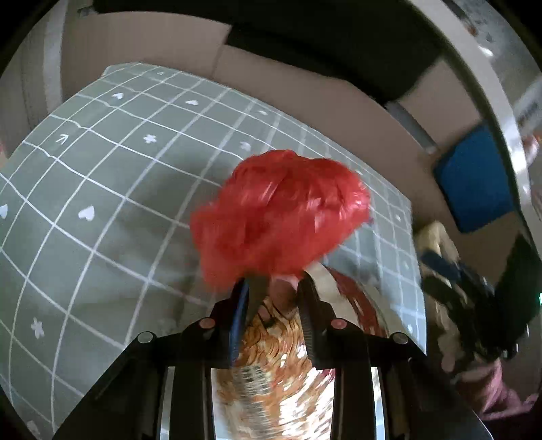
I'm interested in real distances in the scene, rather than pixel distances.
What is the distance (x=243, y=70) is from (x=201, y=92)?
8.2 cm

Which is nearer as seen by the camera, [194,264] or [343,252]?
[194,264]

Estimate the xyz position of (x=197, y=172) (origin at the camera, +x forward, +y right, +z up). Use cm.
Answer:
(18.1, -6.9, 5.2)

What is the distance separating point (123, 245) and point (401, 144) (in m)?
0.44

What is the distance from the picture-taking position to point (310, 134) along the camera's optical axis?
0.32 m

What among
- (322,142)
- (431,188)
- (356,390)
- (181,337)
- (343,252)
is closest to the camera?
(356,390)

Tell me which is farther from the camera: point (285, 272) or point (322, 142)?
point (322, 142)

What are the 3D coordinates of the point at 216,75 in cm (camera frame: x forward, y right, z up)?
(27.7, -9.4, 26.1)

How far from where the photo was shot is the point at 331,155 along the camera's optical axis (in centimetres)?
31.6

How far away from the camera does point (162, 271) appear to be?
5.04 inches

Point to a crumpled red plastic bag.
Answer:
(279, 217)

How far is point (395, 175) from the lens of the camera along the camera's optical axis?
0.38m

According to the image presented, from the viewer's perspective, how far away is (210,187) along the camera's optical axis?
179 millimetres

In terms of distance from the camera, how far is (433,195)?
1.262ft

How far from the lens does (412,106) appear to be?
25.0cm

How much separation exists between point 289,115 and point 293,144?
0.09 meters

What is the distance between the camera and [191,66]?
26.1cm

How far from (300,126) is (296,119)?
17mm
